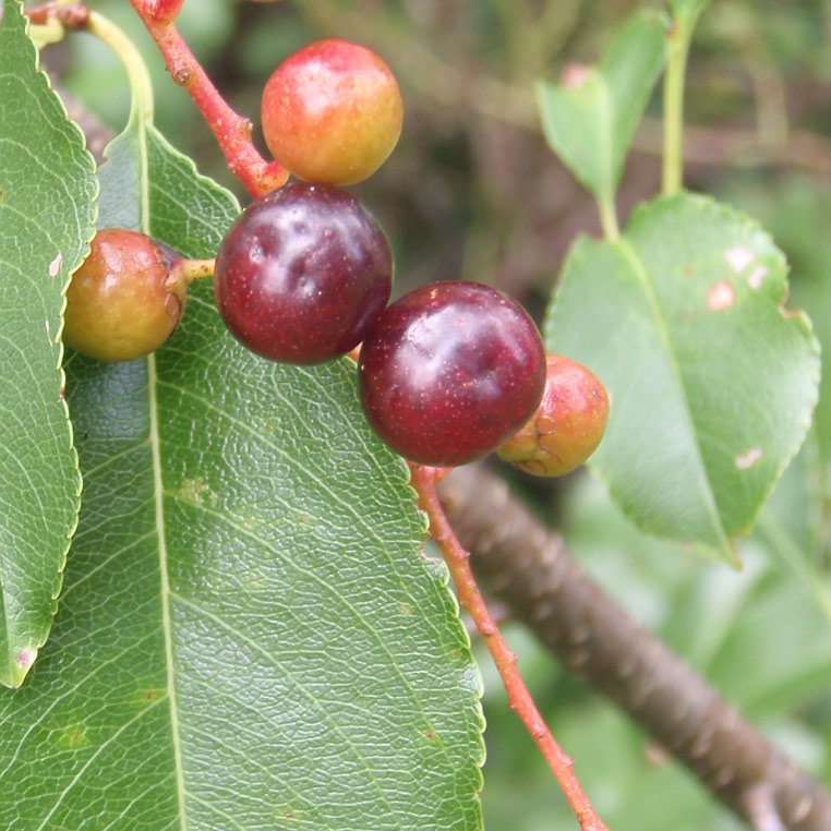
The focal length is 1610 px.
**How far apart are the spot at (325, 482) and the small twig located at (527, 705) in real space, point to point (millimetres)? A rough figure will do. Leave out the unit.**
15

**What is the Euclidean distance between the ripe dark red cherry located at (452, 373) and the cherry cluster located at (340, 290) (millimetres)? A rough figure will do. Leave out the unit.**
6

**is the spot at (762, 420) behind the cherry cluster depth-wise
Write 1 for yes and 0 for no.**
1

**Camera-to-ripe dark red cherry located at (452, 373) range (millimetres)? A rough figure will do. Leave out the unit.**
74

**How far does the spot at (19, 388) sit from the spot at (762, 420) (millimetres)? A rough figure will do. Leave out the unit.**
49

**Please report the distance between the lens and the small twig located at (527, 705). Use millimetres. A rough figure will do. Leave out the unit.**
77

**Figure out whether the spot at (729, 352) or the spot at (19, 388) is nearer the camera.**
spot at (19, 388)

